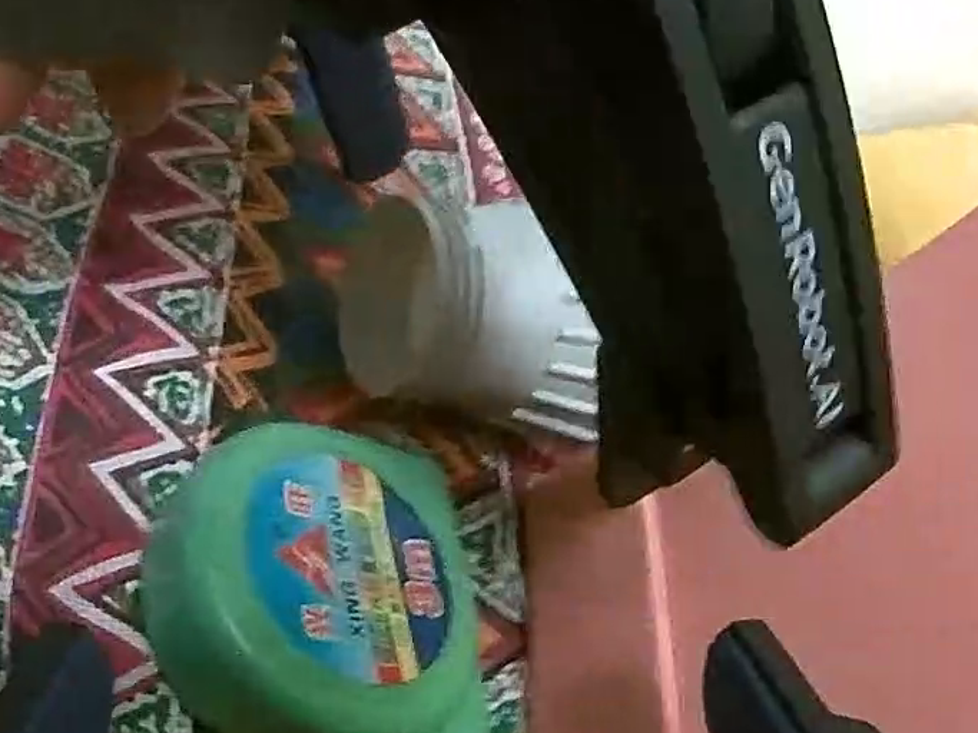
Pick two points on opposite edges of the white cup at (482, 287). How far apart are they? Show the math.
Real span ≈ 4.1 cm
Edges: (457, 408), (501, 202)
Apparent span = √((501 - 457)² + (408 - 202)²) = 211 px
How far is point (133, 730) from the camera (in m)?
0.111
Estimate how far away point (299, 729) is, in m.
0.114
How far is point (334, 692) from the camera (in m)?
0.117
